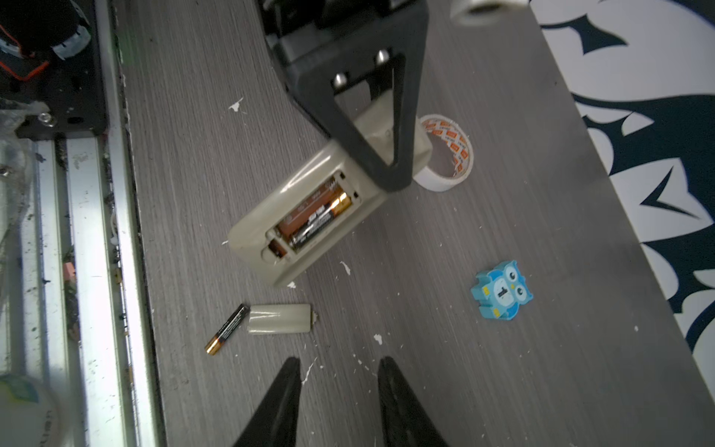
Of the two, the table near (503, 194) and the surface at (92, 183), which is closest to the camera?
surface at (92, 183)

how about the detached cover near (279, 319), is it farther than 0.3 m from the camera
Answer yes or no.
No

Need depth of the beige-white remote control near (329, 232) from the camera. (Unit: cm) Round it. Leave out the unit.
15

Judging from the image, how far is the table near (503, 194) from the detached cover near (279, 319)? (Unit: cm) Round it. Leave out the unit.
34

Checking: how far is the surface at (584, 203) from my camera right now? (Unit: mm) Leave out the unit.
411

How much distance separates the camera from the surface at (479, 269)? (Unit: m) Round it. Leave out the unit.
0.32

